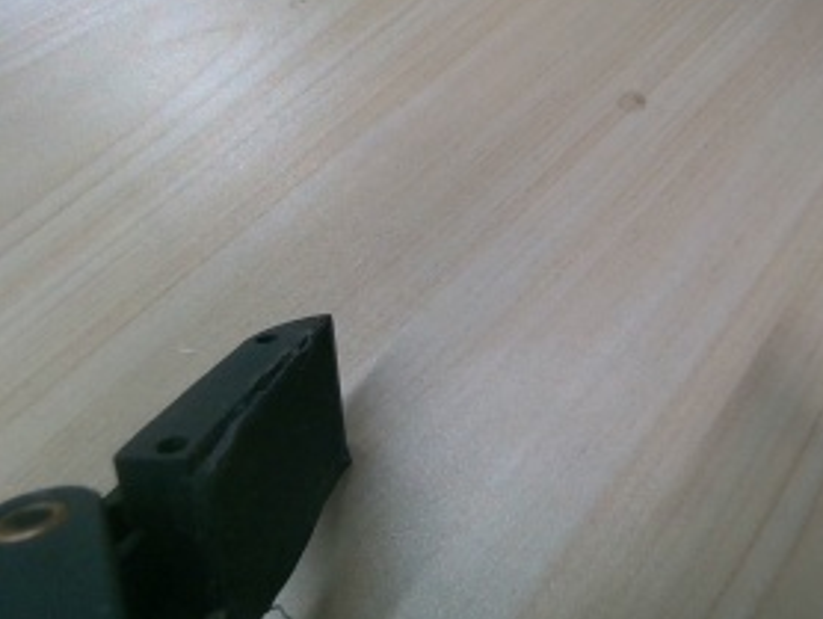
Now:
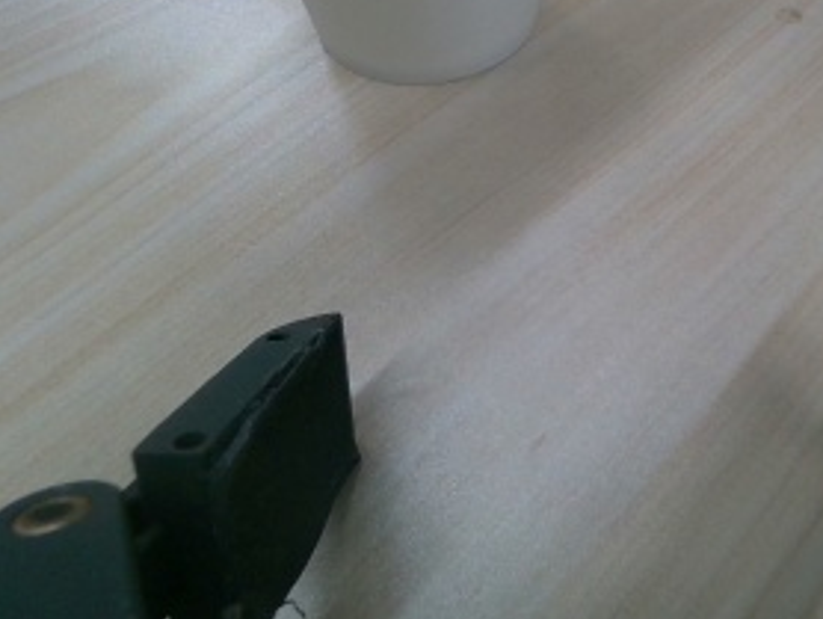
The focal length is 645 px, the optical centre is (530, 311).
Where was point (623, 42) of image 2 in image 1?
[445, 148]
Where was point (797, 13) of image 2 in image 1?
[642, 96]
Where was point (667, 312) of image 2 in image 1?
[472, 499]
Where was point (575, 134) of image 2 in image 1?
[384, 271]
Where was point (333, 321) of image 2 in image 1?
on the gripper
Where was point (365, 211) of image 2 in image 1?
[137, 391]
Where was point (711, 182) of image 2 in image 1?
[533, 322]
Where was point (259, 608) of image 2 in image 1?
on the gripper
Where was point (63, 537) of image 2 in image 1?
on the gripper
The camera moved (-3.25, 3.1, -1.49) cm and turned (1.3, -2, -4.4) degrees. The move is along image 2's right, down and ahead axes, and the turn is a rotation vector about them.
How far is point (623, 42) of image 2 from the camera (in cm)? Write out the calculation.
Match in image 1: (445, 148)
Lens distortion: small
With the camera's turn undone = (445, 148) rotated by (-1.3, 2, 4.4) degrees = (480, 159)
Disparity in x = 480 − 623 = -143 px
Pixels from centre = 480 − 530 = -50 px
Depth = (focal length × move right − pixels from centre × move ahead) / disparity = (645 × (-3.25) − (-50) × (-1.49)) / (-143) = (-2096.25 − 74.5) / (-143) = -2170.75 / (-143) = 15.2 cm
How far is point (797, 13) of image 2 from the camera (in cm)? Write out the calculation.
Match in image 1: (642, 96)
Lens distortion: small
With the camera's turn undone = (642, 96) rotated by (-1.3, 2, 4.4) degrees = (680, 121)
Disparity in x = 680 − 797 = -117 px
Pixels from centre = 680 − 530 = 150 px
Depth = (focal length × move right − pixels from centre × move ahead) / disparity = (645 × (-3.25) − 150 × (-1.49)) / (-117) = (-2096.25 − (-223.5)) / (-117) = -1872.75 / (-117) = 16.0 cm
